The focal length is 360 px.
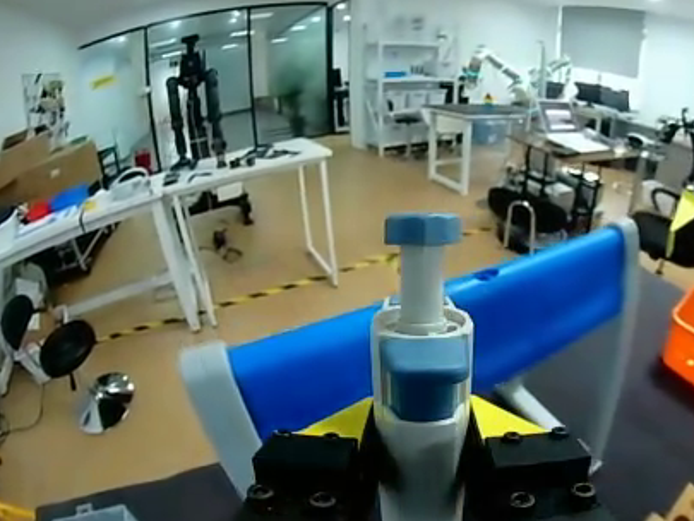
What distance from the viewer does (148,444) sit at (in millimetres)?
1188

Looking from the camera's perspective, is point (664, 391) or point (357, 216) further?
point (357, 216)

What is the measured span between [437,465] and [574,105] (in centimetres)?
595.8

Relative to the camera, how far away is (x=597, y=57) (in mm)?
4034

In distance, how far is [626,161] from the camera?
3.67m

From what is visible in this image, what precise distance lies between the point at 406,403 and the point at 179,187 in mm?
1567

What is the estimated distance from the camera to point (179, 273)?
1.60 metres

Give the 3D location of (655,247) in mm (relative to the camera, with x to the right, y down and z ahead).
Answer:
(1343, -63, 1181)

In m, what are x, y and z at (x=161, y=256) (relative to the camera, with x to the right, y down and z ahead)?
(-1.441, -0.035, 2.554)

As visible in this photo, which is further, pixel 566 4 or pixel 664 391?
pixel 566 4

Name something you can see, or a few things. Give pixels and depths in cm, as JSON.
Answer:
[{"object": "pipette", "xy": [418, 352], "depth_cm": 8.0}]

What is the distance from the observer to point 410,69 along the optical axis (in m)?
4.28

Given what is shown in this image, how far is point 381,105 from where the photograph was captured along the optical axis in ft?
13.31

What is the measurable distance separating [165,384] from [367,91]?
4.13 meters

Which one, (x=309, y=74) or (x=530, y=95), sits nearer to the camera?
(x=530, y=95)

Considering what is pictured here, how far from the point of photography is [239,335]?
1.74 m

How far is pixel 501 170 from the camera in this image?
135.64 inches

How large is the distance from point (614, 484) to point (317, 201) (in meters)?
2.99
